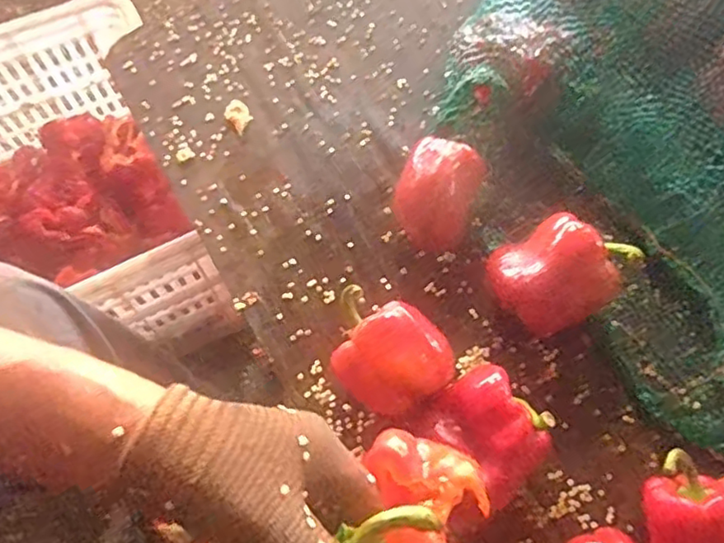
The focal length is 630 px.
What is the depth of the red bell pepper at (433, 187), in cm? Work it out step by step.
Opposite edges: (455, 140), (416, 246)
Real size ≈ 9.4 cm
Apparent size = √((455 - 416)² + (246 - 140)²) = 113 px
Distance = focal length · real size / apparent size = 630 · 9.4 / 113 = 52.4 cm
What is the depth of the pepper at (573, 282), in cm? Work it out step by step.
Opposite edges: (518, 318), (635, 246)
Real size ≈ 10.8 cm
Apparent size = √((635 - 518)² + (318 - 246)²) = 137 px
Distance = focal length · real size / apparent size = 630 · 10.8 / 137 = 49.7 cm
